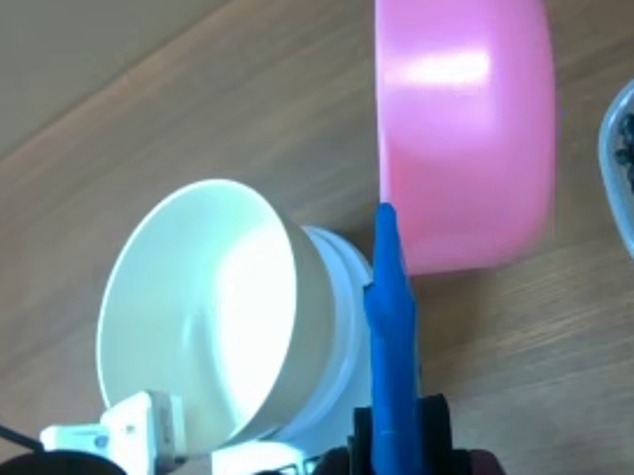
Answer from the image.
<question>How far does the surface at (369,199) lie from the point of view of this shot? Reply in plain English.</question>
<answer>Close to 0.531 m.</answer>
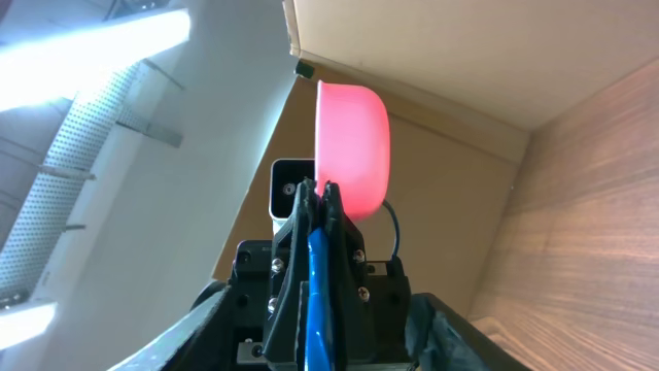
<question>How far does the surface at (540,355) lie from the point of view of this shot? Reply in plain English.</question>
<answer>Close to 0.583 m.</answer>
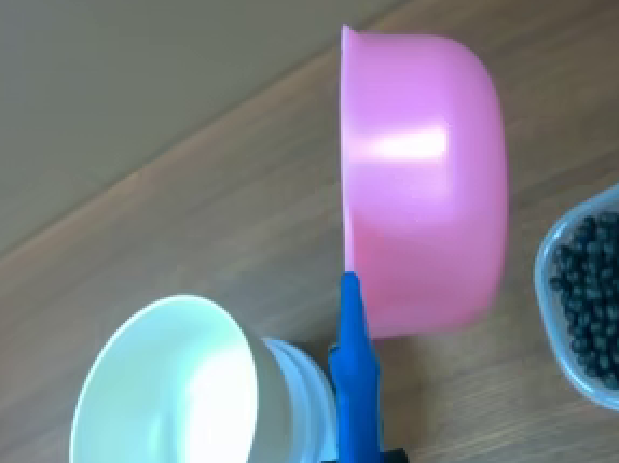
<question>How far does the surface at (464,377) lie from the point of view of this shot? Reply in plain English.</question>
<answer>Close to 0.446 m.</answer>
